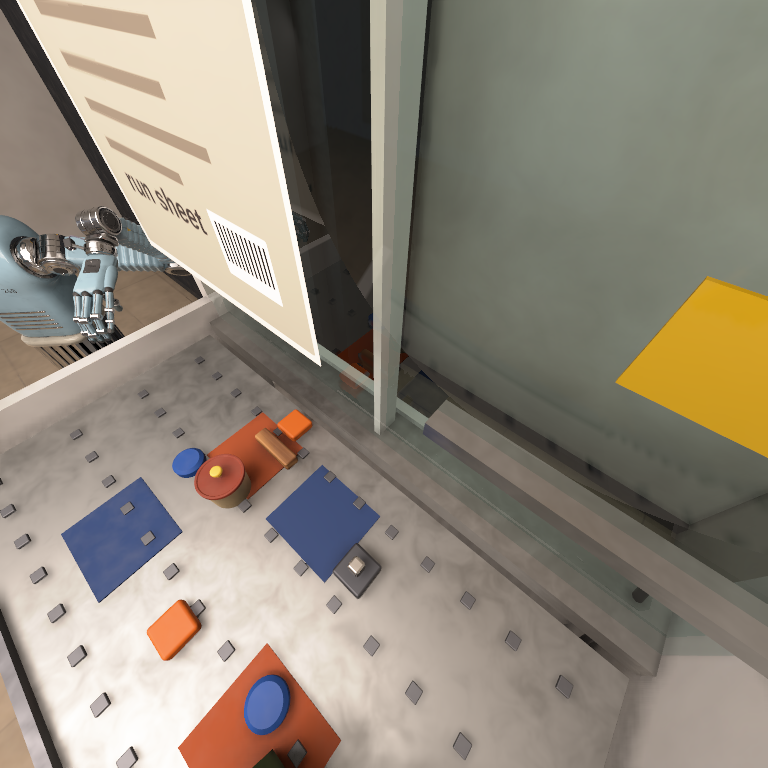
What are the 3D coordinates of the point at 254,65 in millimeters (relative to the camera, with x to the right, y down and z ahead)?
(-95, -235, 247)

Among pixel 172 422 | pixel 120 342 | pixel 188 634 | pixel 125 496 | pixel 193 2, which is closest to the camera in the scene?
pixel 193 2

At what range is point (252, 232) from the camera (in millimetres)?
395

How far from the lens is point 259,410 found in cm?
96.9

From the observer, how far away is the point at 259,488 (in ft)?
2.72

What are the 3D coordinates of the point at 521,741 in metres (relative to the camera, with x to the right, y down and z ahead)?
(0.233, 0.606, 0.568)

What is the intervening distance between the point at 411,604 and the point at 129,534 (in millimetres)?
645

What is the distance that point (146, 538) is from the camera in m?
0.75

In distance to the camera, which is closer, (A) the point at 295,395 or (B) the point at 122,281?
(A) the point at 295,395

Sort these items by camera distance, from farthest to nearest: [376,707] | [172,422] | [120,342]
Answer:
[120,342] > [172,422] > [376,707]

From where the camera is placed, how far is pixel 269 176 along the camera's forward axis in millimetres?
312

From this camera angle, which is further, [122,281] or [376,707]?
[122,281]

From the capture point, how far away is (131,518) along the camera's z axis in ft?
2.56

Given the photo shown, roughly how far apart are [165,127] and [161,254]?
2.504 feet

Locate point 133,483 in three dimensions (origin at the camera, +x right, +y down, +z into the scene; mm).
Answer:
(-621, 247, 832)

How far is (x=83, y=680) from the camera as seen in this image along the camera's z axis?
0.61 meters

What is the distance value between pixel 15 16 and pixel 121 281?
1652 millimetres

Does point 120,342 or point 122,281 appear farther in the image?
point 122,281

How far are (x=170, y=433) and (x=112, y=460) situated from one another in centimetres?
14.3

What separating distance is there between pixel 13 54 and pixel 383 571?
394.8cm

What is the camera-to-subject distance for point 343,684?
609 mm

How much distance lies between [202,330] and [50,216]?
2.94 meters

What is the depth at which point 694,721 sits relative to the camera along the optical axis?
49.7 cm
